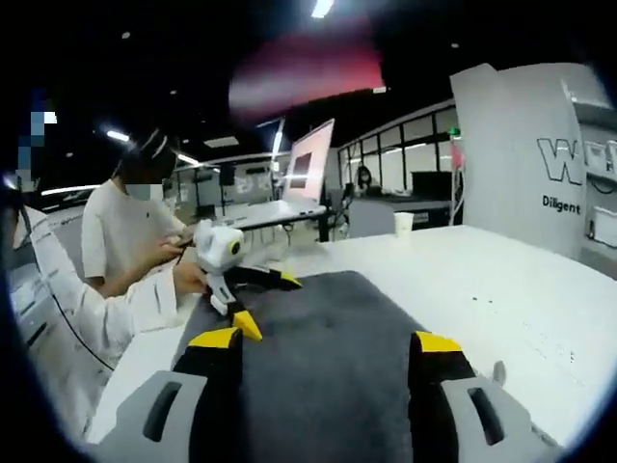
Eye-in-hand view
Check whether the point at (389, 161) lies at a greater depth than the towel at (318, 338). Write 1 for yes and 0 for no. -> 1
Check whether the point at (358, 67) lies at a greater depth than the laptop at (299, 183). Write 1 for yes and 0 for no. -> 0
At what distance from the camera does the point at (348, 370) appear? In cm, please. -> 18.9 cm
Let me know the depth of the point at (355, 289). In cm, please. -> 36.5 cm
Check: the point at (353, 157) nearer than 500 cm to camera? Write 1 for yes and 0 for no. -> 0
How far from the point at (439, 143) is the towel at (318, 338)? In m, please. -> 4.033 m
